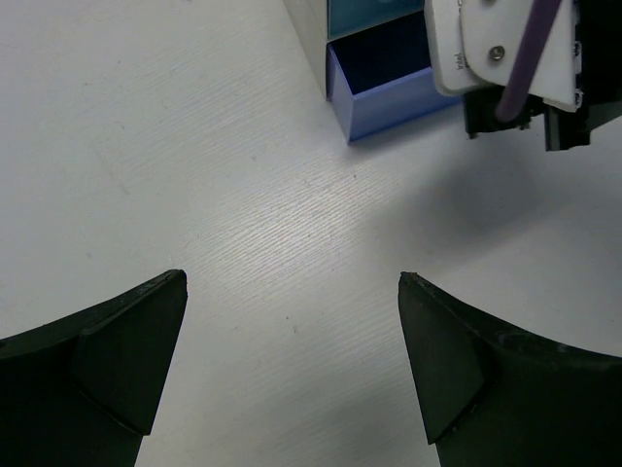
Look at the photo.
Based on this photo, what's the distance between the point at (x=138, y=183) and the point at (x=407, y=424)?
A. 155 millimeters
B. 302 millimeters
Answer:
B
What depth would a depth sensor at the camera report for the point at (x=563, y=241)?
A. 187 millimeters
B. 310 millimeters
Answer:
B
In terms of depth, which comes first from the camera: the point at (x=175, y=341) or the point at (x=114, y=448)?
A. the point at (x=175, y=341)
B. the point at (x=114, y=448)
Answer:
B
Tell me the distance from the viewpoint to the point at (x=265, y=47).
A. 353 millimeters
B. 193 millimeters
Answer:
A
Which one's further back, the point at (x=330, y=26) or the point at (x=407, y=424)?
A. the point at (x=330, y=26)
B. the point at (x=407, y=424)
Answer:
B
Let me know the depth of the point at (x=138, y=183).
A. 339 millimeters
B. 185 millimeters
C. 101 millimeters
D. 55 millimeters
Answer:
A
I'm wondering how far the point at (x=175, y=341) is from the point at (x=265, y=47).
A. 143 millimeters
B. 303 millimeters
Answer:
B
